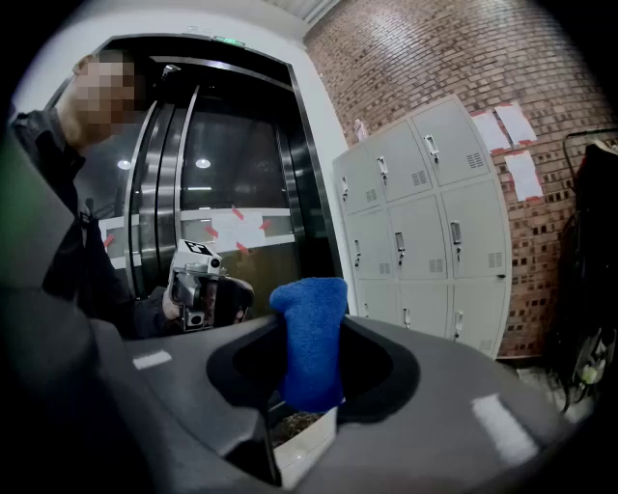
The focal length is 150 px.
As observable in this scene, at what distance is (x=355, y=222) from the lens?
0.933 meters

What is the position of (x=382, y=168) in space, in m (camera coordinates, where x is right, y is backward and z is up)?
(0.425, -0.747, 0.442)

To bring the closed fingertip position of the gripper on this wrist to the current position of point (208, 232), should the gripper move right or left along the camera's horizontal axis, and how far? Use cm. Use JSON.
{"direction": "left", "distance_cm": 58.9}

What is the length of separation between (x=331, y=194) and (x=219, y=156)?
2.824 ft

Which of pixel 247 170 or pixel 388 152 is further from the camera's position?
pixel 247 170

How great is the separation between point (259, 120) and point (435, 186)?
4.871 feet

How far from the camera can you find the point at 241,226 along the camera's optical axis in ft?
2.873

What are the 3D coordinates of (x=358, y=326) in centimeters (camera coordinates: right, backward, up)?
(3.1, -8.3, -5.2)

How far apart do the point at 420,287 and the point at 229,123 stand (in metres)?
1.785

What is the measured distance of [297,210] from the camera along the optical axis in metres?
1.073

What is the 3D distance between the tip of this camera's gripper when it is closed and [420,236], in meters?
0.784

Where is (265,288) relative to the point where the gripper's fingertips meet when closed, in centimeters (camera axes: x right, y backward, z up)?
(-28.1, -78.7, -23.6)

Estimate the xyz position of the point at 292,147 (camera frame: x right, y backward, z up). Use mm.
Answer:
(-150, -1093, 815)

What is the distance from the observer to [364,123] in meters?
1.152

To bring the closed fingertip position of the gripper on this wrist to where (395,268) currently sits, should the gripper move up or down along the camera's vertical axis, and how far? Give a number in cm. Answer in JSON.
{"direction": "down", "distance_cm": 8.7}

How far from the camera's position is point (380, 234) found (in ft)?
2.652

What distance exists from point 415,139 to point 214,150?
4.188 ft

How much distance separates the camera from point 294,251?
103.6 centimetres

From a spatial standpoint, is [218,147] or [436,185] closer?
[436,185]

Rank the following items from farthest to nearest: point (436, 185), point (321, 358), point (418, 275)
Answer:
point (418, 275), point (436, 185), point (321, 358)

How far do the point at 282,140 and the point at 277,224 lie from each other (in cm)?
79.1

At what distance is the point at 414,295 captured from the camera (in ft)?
2.210

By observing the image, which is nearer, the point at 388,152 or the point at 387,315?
the point at 388,152

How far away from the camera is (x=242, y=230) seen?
87.4 cm

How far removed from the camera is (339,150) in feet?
3.916

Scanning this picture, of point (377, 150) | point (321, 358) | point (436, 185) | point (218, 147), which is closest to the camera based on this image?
point (321, 358)

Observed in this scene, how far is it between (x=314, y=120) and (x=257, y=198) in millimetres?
933
